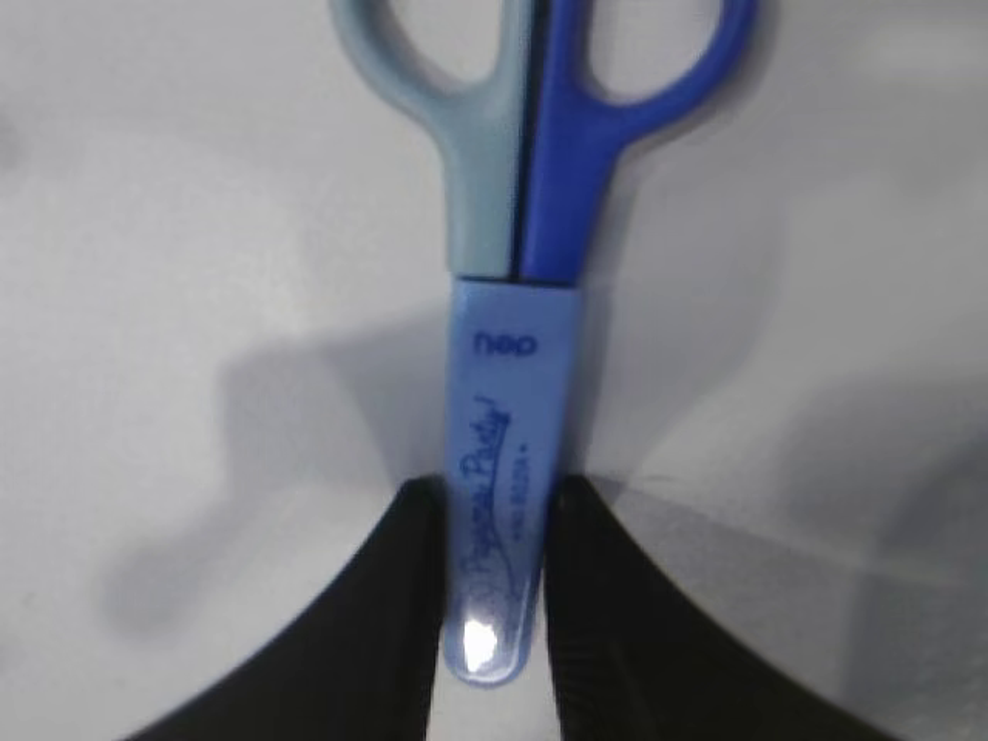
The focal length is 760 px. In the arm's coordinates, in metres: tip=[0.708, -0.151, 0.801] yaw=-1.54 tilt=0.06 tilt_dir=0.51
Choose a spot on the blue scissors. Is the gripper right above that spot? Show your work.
Blue scissors: at (517, 386)
Spot straight below the gripper: (490, 501)
Offset right in the image ≈ 0.004 m
Offset up in the image ≈ 0.025 m
Image right, in the arm's axes = (cos(yaw), sin(yaw)) = (cos(-1.54), sin(-1.54)) = (0.031, -1.000)
Image up, in the arm's axes = (-sin(yaw), cos(yaw)) = (1.000, 0.031)
Move = offset right × image right + offset up × image up = 0.004 × (0.031, -1.000) + 0.025 × (1.000, 0.031) = (0.025, -0.003) m
Target = tip + move = (0.708, -0.151) + (0.025, -0.003) = (0.733, -0.154) m
Length of the move = √(0.025² + (-0.003)²) = 0.025 m
Lined up (within 0.02 m)? 0.025 ≥ 0.02, so no
